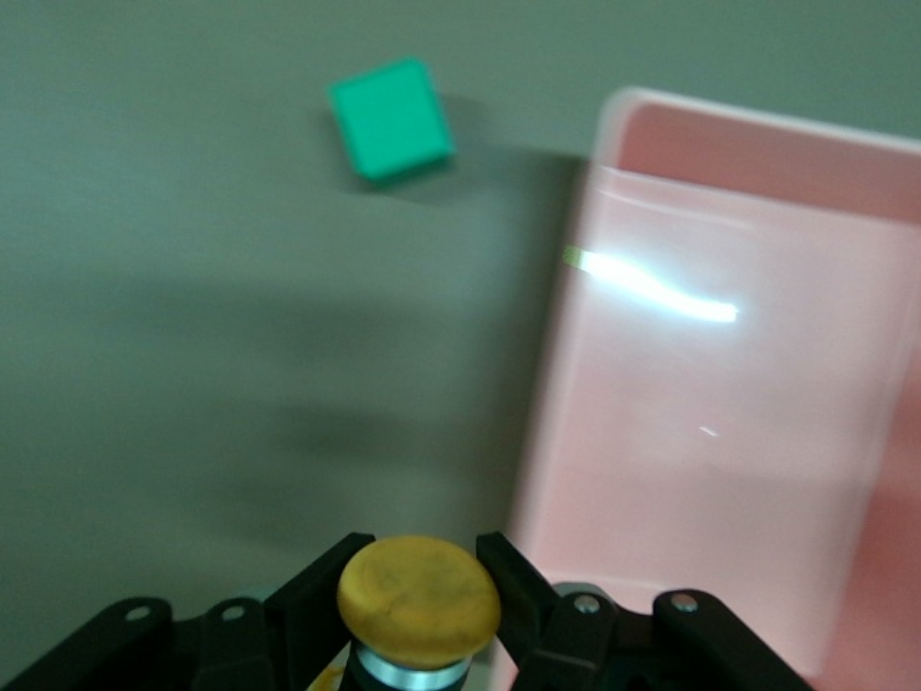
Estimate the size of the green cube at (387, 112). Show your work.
Physical span ≈ 5.2 cm
Edge pixels: (373, 70), (409, 172)
Span in the image = √((409 - 373)² + (172 - 70)²) = 108 px
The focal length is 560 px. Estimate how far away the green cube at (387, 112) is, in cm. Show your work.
Depth = focal length · physical span / span in the image = 560 · 5.2 / 108 = 27.0 cm
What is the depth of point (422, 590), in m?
0.122
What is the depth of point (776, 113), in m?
0.330
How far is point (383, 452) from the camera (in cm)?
35.3
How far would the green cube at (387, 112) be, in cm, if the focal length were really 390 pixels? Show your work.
Depth = focal length · physical span / span in the image = 390 · 5.2 / 108 = 18.8 cm
